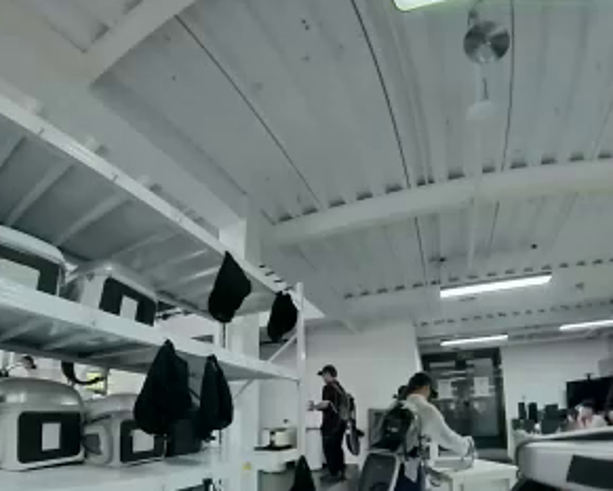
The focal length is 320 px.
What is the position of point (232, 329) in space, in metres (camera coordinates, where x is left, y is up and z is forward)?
(0.503, -0.561, 2.065)

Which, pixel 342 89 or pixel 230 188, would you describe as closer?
pixel 342 89

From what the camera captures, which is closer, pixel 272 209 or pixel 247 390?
pixel 247 390

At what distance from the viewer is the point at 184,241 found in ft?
3.970

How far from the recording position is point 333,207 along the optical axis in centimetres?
285.3

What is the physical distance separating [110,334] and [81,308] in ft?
0.356

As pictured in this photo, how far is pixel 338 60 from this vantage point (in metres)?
1.752

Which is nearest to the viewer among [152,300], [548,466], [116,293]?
[548,466]

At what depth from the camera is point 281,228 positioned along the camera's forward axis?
299.1 cm

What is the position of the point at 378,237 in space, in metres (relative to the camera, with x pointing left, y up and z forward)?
(-0.714, 0.097, 3.256)

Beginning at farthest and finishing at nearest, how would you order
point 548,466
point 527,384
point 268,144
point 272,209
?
1. point 527,384
2. point 272,209
3. point 268,144
4. point 548,466

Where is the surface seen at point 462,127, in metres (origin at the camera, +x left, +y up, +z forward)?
(-1.035, 0.830, 2.132)

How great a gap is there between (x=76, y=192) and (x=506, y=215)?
3247 millimetres

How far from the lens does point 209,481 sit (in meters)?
0.793

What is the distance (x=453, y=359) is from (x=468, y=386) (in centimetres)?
54.6

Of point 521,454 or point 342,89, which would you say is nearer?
point 521,454

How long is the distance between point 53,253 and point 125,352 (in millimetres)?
436

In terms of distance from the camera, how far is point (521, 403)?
442.9 cm

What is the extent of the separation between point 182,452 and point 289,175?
2.056 m

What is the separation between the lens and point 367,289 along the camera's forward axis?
434.6 centimetres

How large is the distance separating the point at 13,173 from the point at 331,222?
91.12 inches

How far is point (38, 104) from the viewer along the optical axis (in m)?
1.286

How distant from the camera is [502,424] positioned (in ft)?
14.179
